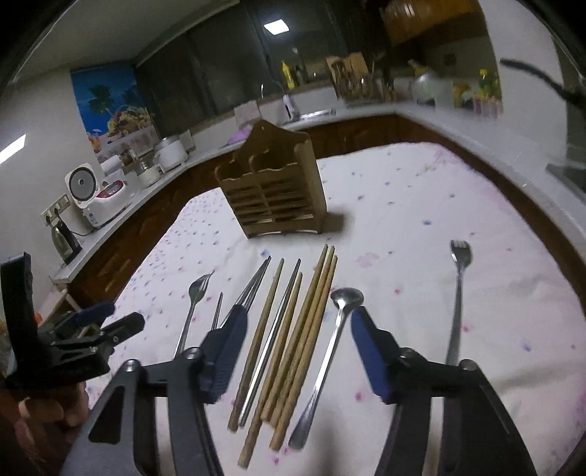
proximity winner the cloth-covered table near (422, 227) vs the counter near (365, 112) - the cloth-covered table
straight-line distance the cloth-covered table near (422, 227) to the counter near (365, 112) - 1.11 m
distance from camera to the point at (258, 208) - 0.35 m
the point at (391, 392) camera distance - 0.06 m
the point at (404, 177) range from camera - 0.41 m
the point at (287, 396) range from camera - 0.17 m
